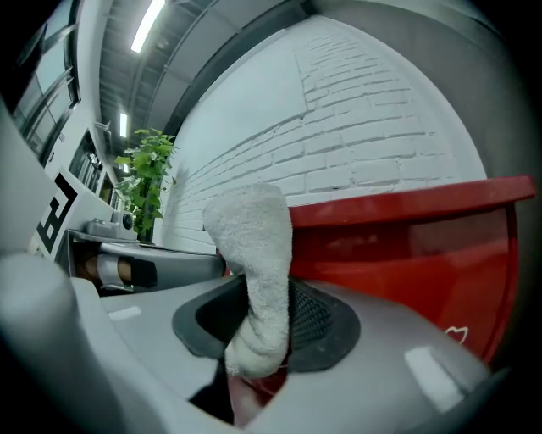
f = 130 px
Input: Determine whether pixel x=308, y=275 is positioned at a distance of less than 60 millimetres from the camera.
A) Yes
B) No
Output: B) No
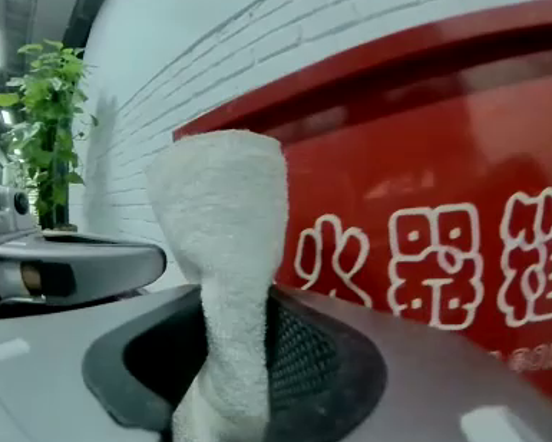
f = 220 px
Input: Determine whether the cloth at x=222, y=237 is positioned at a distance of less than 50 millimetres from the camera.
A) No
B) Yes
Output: A) No
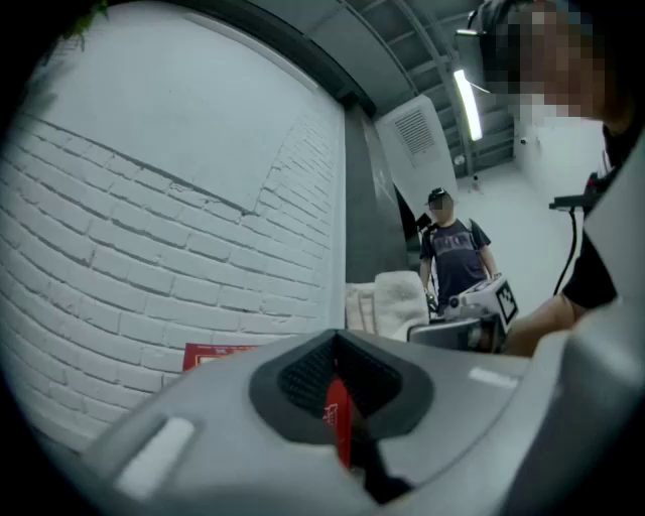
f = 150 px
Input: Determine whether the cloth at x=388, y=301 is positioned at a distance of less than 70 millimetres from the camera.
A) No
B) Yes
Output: A) No
